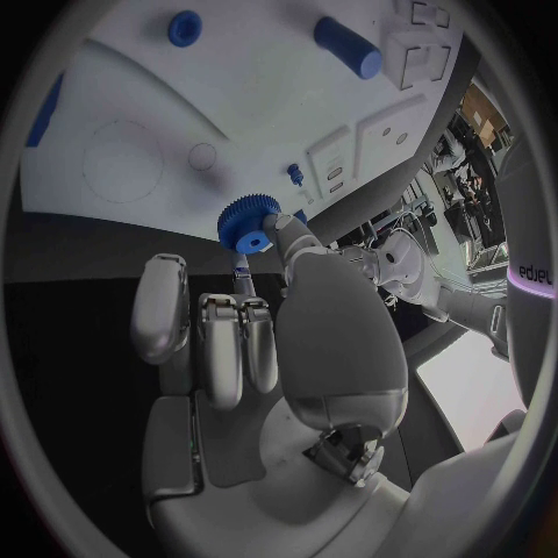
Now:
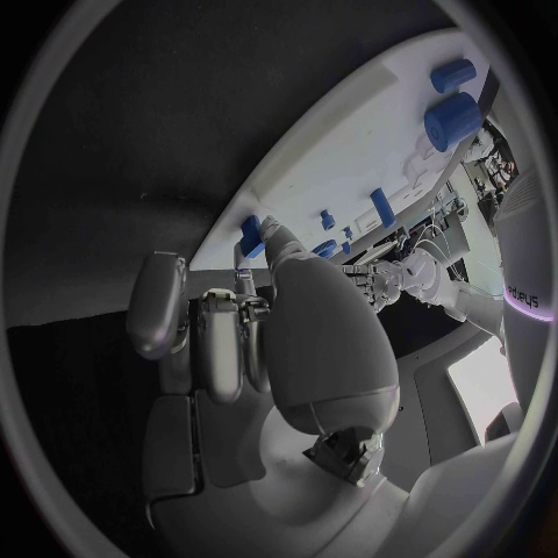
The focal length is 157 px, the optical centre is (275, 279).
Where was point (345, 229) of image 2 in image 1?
[290, 168]
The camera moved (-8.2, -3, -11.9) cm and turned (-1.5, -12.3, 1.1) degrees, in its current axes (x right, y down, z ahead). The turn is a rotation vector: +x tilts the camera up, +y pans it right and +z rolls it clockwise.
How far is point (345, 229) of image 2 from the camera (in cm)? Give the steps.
Match in image 1: (290, 168)
Lens distortion: too large to triangulate
Depth by eye ~ 26.7 cm
